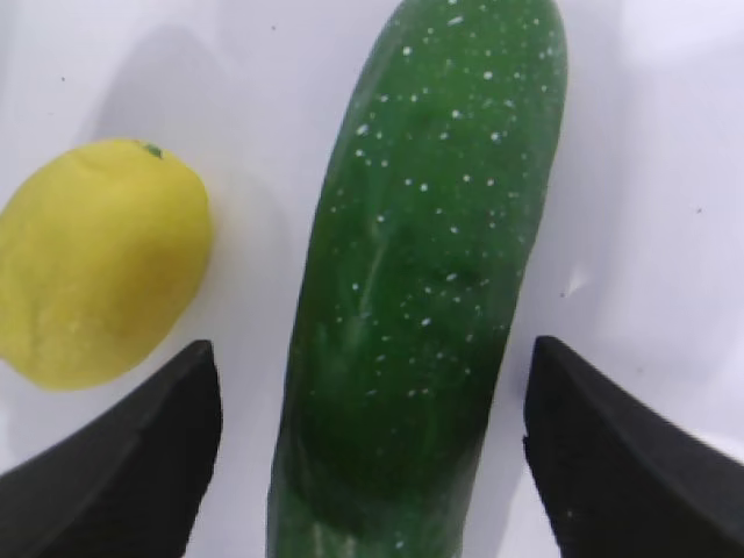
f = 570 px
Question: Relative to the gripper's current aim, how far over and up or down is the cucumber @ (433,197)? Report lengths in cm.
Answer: Right: 1.1 cm / up: 4.3 cm.

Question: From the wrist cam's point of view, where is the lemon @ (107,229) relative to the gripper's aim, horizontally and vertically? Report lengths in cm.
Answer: Left: 5.9 cm / up: 2.5 cm.

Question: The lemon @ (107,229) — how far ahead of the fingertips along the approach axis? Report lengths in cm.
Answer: 2.4 cm.

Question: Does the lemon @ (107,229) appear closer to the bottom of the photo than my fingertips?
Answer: No.

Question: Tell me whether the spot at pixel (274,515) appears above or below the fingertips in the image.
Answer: Below.

